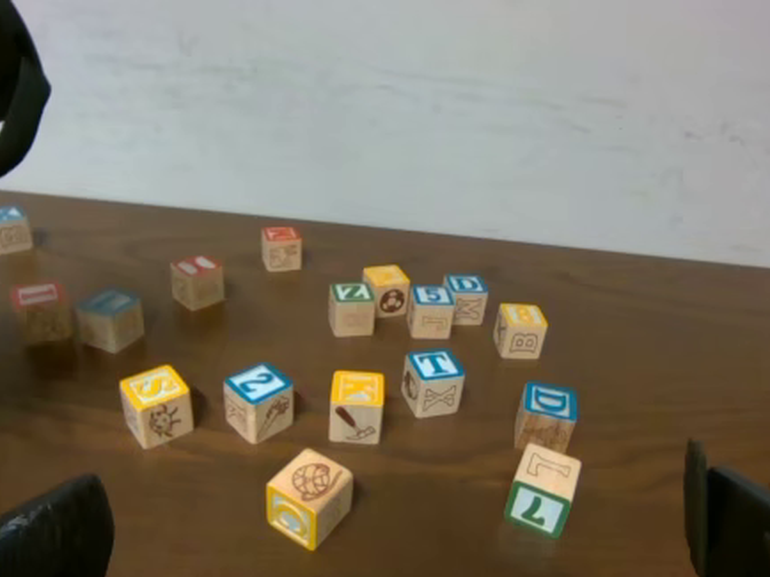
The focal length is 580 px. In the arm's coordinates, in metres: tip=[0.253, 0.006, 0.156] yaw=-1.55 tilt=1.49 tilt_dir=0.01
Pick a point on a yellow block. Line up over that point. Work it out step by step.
Yellow block: pixel (357, 387)
Where the gripper would land: below the image
Gap right in the image ~ -0.013 m
Gap up in the image ~ 0.207 m
Image right, in the arm's axes = (cos(yaw), sin(yaw)) = (cos(-1.55), sin(-1.55)) = (0.021, -1.000)
Image up, in the arm's axes = (-sin(yaw), cos(yaw)) = (1.000, 0.021)
Move = gap right * image right + gap up * image up = -0.013 * (0.021, -1.000) + 0.207 * (1.000, 0.021) = (0.207, 0.017) m
Target = tip + move = (0.253, 0.006) + (0.207, 0.017) = (0.460, 0.023) m
Distance to move = sqrt(0.207**2 + 0.017**2) = 0.208 m
Lined up to begin with (within 0.02 m)? 0.208 >= 0.02, so no
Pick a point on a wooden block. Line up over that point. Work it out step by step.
Wooden block: pixel (311, 487)
Where the gripper would land: below the image
Gap right in the image ~ -0.030 m
Gap up in the image ~ 0.132 m
Image right, in the arm's axes = (cos(yaw), sin(yaw)) = (cos(-1.55), sin(-1.55)) = (0.021, -1.000)
Image up, in the arm's axes = (-sin(yaw), cos(yaw)) = (1.000, 0.021)
Move = gap right * image right + gap up * image up = -0.030 * (0.021, -1.000) + 0.132 * (1.000, 0.021) = (0.131, 0.033) m
Target = tip + move = (0.253, 0.006) + (0.131, 0.033) = (0.384, 0.039) m
Distance to move = sqrt(0.131**2 + 0.033**2) = 0.135 m
Lined up to begin with (within 0.02 m)? 0.135 >= 0.02, so no
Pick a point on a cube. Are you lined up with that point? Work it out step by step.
Cube: pixel (259, 389)
Where the gripper would land: below the image
Gap right in the image ~ -0.068 m
Gap up in the image ~ 0.197 m
Image right, in the arm's axes = (cos(yaw), sin(yaw)) = (cos(-1.55), sin(-1.55)) = (0.021, -1.000)
Image up, in the arm's axes = (-sin(yaw), cos(yaw)) = (1.000, 0.021)
Move = gap right * image right + gap up * image up = -0.068 * (0.021, -1.000) + 0.197 * (1.000, 0.021) = (0.196, 0.072) m
Target = tip + move = (0.253, 0.006) + (0.196, 0.072) = (0.449, 0.078) m
Distance to move = sqrt(0.196**2 + 0.072**2) = 0.209 m
Lined up (within 0.02 m)? 0.209 >= 0.02, so no
